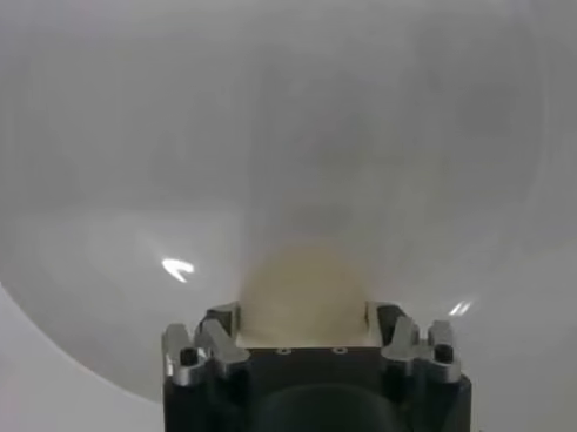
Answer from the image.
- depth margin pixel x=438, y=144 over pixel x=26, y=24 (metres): 0.039
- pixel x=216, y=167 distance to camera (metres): 0.219
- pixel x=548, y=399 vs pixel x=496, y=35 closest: pixel x=496, y=35
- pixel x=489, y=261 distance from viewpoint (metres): 0.238
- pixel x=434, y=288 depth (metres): 0.240
